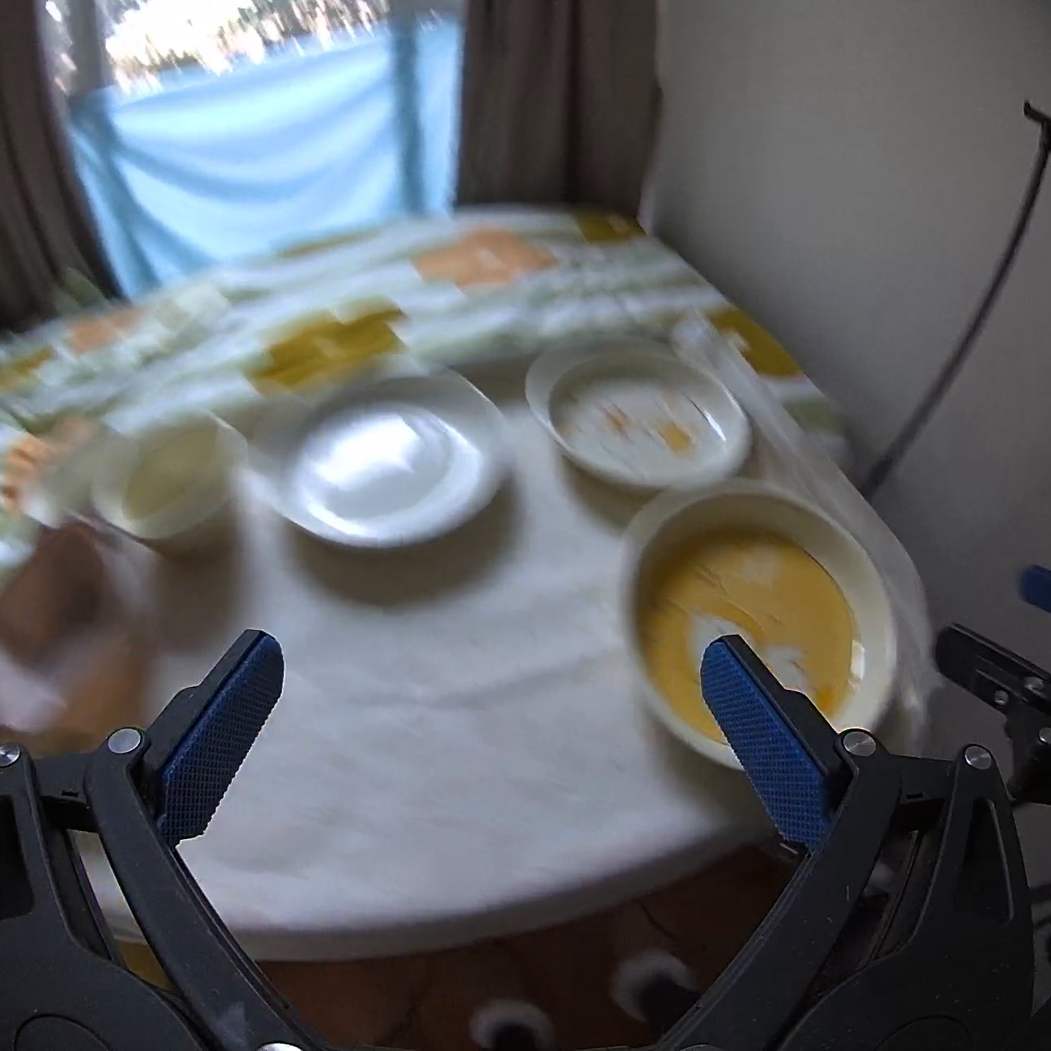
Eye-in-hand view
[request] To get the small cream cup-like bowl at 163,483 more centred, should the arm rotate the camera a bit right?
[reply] no
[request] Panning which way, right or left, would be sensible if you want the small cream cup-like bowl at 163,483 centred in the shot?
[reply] left
